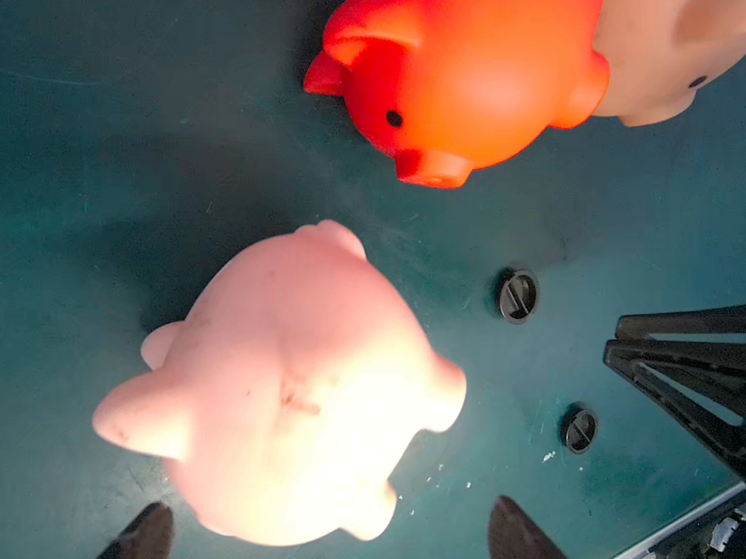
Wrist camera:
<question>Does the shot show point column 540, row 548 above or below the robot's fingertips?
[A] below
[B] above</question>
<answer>A</answer>
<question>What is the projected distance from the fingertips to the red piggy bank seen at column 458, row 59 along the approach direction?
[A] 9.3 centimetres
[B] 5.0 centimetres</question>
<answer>A</answer>
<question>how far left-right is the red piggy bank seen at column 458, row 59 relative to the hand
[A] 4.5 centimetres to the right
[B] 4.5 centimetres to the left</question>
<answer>A</answer>
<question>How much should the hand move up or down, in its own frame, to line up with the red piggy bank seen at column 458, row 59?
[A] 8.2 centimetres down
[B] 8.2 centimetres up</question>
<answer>B</answer>
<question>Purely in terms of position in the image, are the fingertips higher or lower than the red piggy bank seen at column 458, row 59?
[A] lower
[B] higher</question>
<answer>A</answer>
